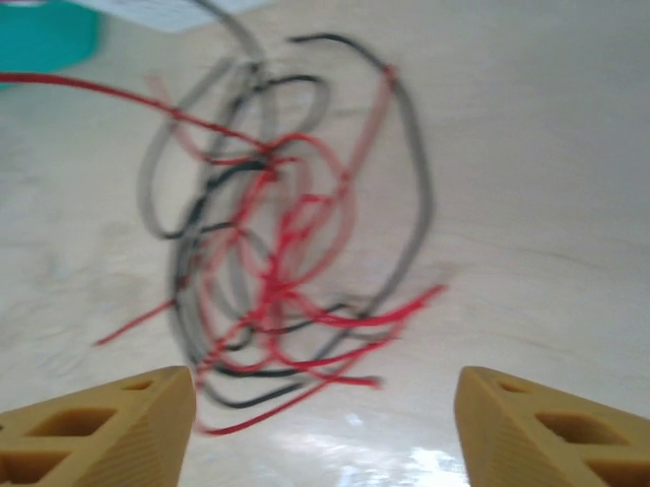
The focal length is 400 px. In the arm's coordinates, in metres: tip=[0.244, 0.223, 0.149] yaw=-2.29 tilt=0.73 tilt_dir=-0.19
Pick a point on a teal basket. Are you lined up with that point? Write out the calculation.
Teal basket: pixel (51, 36)
Going straight down, the gripper lands at: (431, 337)
Gap right in the image ≈ -0.272 m
Gap up in the image ≈ 0.222 m
Image right, in the arm's axes = (cos(yaw), sin(yaw)) = (cos(-2.29), sin(-2.29)) = (-0.659, -0.752)
Image up, in the arm's axes = (-sin(yaw), cos(yaw)) = (0.752, -0.659)
Move = gap right × image right + gap up × image up = -0.272 × (-0.659, -0.752) + 0.222 × (0.752, -0.659) = (0.346, 0.058) m
New position = tip + move = (0.244, 0.223) + (0.346, 0.058) = (0.590, 0.281) m
Length of the move = √(0.346² + 0.058²) = 0.351 m
Lined up (within 0.02 m)? 0.351 ≥ 0.02, so no
